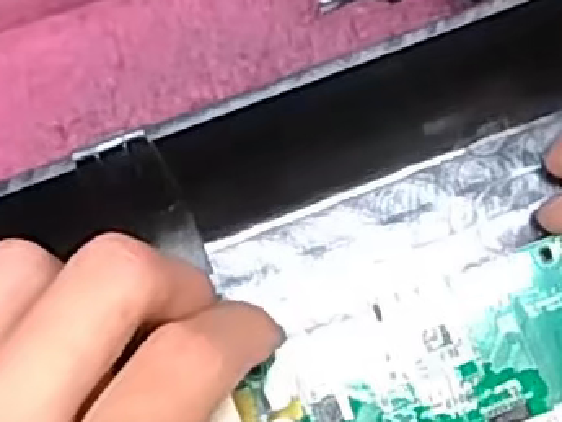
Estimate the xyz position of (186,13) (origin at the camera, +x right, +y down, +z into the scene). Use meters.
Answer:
(-0.024, -0.049, 0.254)

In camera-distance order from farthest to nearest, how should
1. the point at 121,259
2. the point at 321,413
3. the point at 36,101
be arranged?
the point at 36,101 > the point at 321,413 > the point at 121,259

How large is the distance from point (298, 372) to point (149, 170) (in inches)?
2.28

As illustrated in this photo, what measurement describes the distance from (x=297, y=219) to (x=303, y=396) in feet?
0.136

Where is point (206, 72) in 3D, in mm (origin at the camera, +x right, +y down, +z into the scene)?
(-18, -34, 251)

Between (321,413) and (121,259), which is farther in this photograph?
(321,413)

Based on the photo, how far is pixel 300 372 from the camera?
0.735 ft

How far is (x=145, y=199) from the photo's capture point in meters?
0.234

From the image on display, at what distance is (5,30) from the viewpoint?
25.4cm

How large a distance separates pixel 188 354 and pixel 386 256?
0.219 feet

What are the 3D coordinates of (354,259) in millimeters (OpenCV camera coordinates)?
(17, 12, 234)

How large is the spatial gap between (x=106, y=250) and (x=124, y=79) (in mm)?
75

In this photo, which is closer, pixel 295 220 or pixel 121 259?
pixel 121 259

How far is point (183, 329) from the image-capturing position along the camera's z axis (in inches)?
7.44

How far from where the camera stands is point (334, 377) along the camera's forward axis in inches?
8.82

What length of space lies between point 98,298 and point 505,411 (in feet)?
0.314

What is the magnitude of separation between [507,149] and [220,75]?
0.073 metres

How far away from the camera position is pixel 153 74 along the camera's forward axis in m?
0.251

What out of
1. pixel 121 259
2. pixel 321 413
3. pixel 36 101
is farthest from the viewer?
pixel 36 101

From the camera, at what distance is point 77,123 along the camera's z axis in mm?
248

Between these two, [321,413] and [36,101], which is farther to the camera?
[36,101]

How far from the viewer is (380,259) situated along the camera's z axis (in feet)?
0.769

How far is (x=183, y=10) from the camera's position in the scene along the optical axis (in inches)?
10.02
